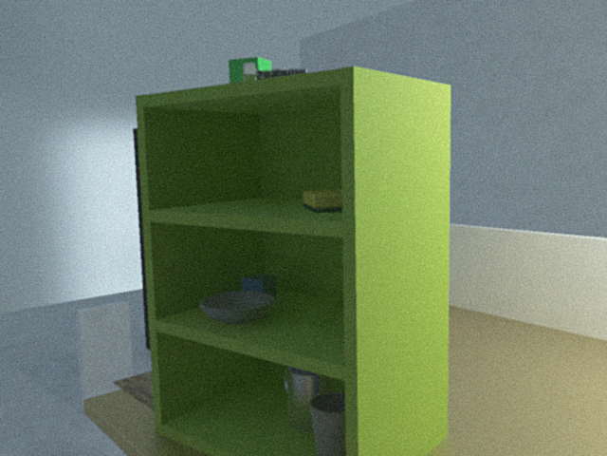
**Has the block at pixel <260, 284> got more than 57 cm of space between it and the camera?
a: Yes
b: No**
a

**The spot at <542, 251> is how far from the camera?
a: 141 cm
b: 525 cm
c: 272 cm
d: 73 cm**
a

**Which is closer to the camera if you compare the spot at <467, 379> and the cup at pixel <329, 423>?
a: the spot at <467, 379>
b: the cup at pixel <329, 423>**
b

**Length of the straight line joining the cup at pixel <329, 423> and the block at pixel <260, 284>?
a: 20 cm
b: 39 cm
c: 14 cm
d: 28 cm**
d

